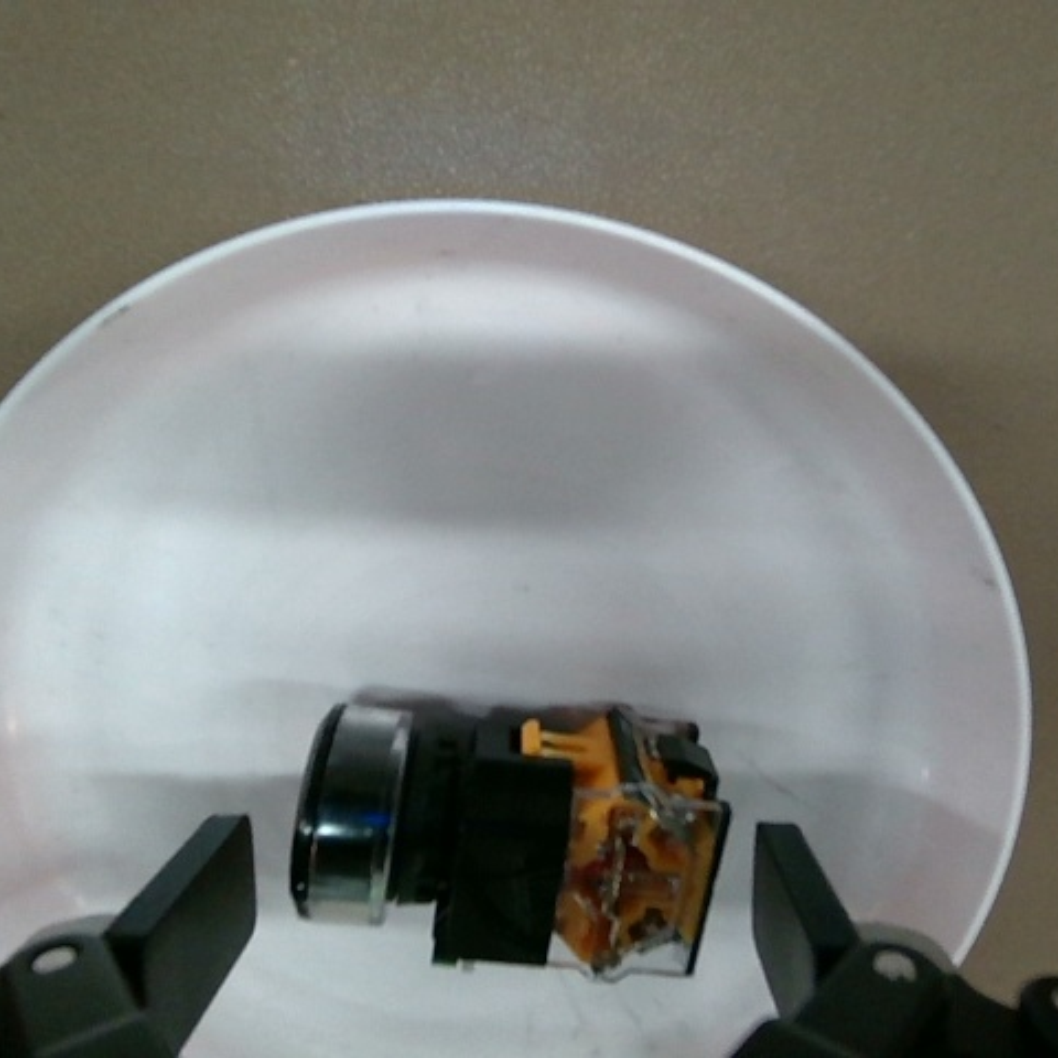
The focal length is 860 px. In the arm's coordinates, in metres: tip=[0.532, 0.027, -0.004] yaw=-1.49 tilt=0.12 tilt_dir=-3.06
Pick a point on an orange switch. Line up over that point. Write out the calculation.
Orange switch: pixel (510, 836)
Where the gripper would land: (511, 843)
Error right in the picture ≈ 0.002 m
Error up in the picture ≈ 0.019 m
Picture right, in the arm's axes = (cos(yaw), sin(yaw)) = (cos(-1.49), sin(-1.49)) = (0.081, -0.997)
Picture up, in the arm's axes = (-sin(yaw), cos(yaw)) = (0.997, 0.081)
Move = error right · picture right + error up · picture up = 0.002 · (0.081, -0.997) + 0.019 · (0.997, 0.081) = (0.019, 0.000) m
New position = tip + move = (0.532, 0.027) + (0.019, 0.000) = (0.551, 0.027) m
Distance to move = √(0.019² + 0.000²) = 0.019 m
Lined up before the move (within 0.02 m)? 0.019 < 0.02, so yes
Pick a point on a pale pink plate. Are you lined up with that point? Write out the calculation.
Pale pink plate: pixel (455, 483)
Where the gripper would land: (511, 843)
Error right in the picture ≈ -0.007 m
Error up in the picture ≈ 0.071 m
Picture right, in the arm's axes = (cos(yaw), sin(yaw)) = (cos(-1.49), sin(-1.49)) = (0.081, -0.997)
Picture up, in the arm's axes = (-sin(yaw), cos(yaw)) = (0.997, 0.081)
Move = error right · picture right + error up · picture up = -0.007 · (0.081, -0.997) + 0.071 · (0.997, 0.081) = (0.070, 0.013) m
New position = tip + move = (0.532, 0.027) + (0.070, 0.013) = (0.602, 0.040) m
Distance to move = √(0.070² + 0.013²) = 0.071 m
Lined up (within 0.02 m)? 0.071 ≥ 0.02, so no
